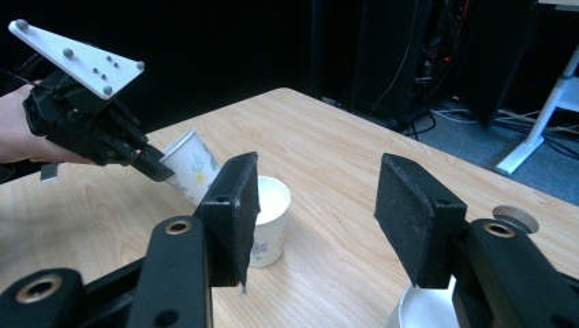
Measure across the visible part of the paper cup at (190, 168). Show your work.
True size ≈ 5.7 cm
Opposite edges: (171, 185), (210, 153)
Size in the image = √((210 − 171)² + (185 − 153)²) = 50 px
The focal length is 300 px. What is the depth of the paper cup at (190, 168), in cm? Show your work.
Depth = focal length × true size ÷ size in the image = 300 × 5.7 ÷ 50 = 34.2 cm
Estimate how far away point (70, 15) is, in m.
0.811
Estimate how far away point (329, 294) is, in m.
0.298
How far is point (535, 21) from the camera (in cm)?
121.7
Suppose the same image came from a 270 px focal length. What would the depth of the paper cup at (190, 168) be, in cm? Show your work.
Depth = focal length × true size ÷ size in the image = 270 × 5.7 ÷ 50 = 30.8 cm
